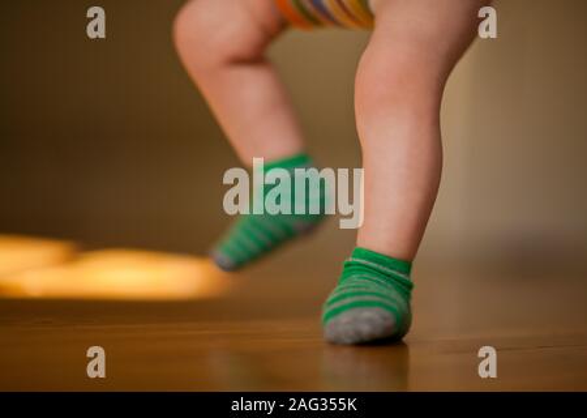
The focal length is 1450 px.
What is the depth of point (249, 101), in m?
1.208
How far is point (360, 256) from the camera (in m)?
1.079
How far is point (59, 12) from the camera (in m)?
1.603
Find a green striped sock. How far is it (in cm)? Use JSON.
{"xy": [270, 225], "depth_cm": 118.7}
